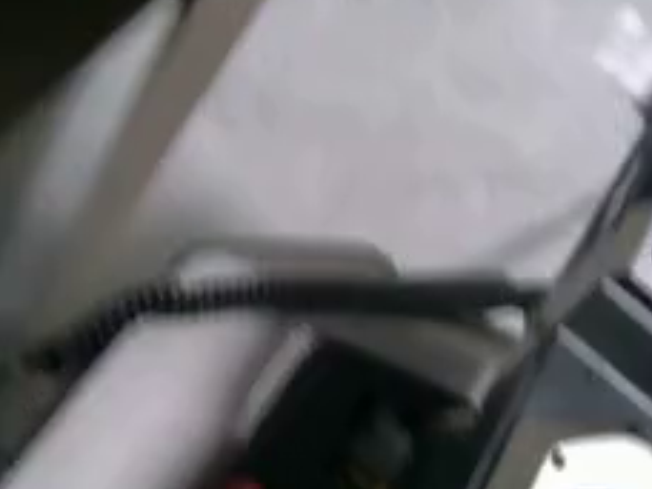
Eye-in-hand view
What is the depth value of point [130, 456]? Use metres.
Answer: 0.514 m.
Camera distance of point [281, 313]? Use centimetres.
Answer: 58.6 cm.
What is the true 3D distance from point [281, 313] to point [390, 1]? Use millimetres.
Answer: 603 mm.
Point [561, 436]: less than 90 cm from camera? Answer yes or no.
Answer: Yes.
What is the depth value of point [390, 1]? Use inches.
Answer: 42.8 in.
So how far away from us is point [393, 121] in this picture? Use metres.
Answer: 1.013 m.
